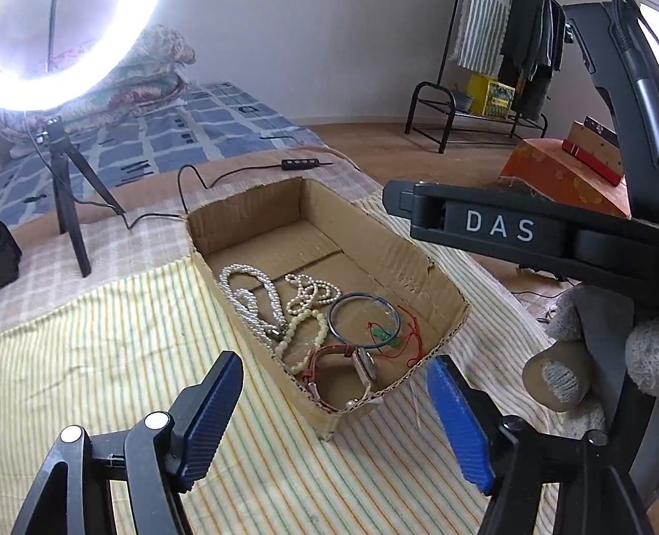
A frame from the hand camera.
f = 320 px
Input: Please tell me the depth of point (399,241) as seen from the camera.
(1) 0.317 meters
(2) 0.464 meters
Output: (1) 0.317 meters
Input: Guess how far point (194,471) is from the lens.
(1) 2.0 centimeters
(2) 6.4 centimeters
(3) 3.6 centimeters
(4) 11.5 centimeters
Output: (2) 6.4 centimeters
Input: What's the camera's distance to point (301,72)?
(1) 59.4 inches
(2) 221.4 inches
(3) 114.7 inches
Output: (1) 59.4 inches
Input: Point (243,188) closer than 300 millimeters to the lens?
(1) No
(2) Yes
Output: (1) No
